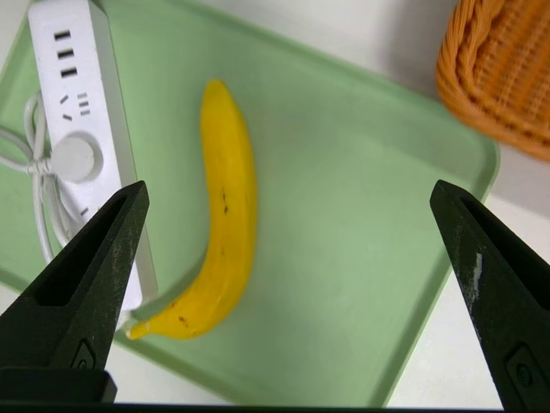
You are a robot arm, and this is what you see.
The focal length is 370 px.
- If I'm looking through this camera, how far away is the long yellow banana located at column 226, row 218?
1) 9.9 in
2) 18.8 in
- 1)
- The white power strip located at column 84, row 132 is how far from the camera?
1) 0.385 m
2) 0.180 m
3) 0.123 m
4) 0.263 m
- 4)
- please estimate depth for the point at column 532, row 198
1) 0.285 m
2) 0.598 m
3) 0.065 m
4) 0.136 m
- 1)
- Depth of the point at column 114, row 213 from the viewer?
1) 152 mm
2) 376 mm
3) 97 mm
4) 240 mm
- 3)
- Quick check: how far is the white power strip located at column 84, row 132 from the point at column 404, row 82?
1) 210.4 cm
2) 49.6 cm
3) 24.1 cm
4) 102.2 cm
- 3)
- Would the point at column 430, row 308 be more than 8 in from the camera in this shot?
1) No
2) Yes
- 2)
